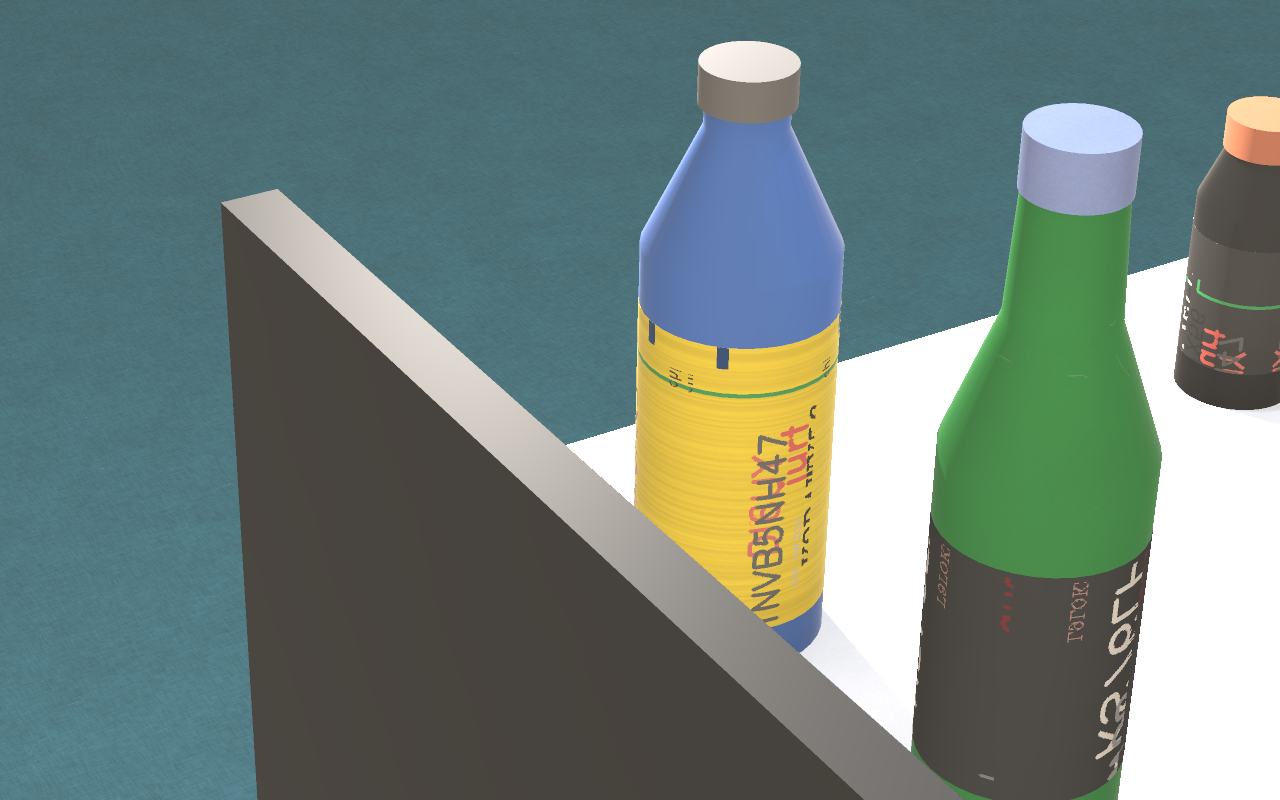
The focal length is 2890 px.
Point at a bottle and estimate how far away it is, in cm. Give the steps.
Pixel: (1044, 493)
Edge pixels: (936, 443), (1160, 463)
Apparent size = √((1160 − 936)² + (463 − 443)²) = 225 px
Real size ≈ 5.9 cm
Depth = focal length × real size / apparent size = 2890 × 5.9 / 225 = 75.8 cm
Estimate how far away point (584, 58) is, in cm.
353.1
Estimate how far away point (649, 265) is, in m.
0.86
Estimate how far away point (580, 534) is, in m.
0.76
